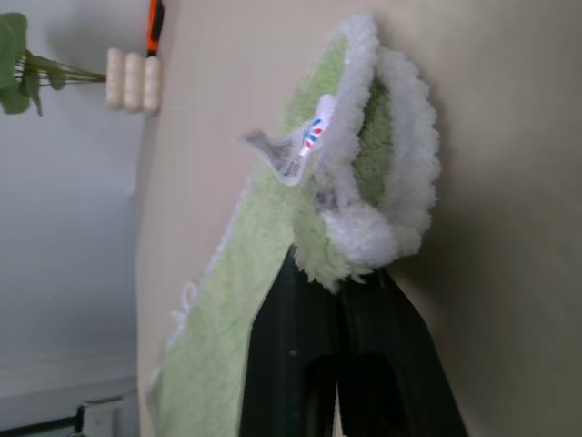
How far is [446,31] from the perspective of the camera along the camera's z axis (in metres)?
0.090

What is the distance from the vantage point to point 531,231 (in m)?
0.073

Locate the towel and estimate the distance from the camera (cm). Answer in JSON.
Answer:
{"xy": [237, 310], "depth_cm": 19.0}

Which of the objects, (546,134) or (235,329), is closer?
(546,134)

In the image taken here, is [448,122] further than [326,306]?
Yes

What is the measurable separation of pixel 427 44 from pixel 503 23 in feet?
0.057

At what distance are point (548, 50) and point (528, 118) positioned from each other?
0.045 ft

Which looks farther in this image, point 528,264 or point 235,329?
point 235,329

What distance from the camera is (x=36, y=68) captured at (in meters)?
0.551

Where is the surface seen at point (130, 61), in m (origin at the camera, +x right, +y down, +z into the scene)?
(-0.249, -0.245, 0.562)

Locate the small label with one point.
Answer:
(305, 147)

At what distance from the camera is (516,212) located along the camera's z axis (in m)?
0.075

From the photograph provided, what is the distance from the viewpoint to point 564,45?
7.0 cm

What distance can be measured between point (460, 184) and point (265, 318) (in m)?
0.054

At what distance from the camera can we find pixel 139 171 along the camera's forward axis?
2.628 feet

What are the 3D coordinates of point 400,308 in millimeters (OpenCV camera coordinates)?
(19, 16, 61)

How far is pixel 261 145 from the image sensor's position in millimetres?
141

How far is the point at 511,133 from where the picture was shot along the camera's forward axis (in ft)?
0.251
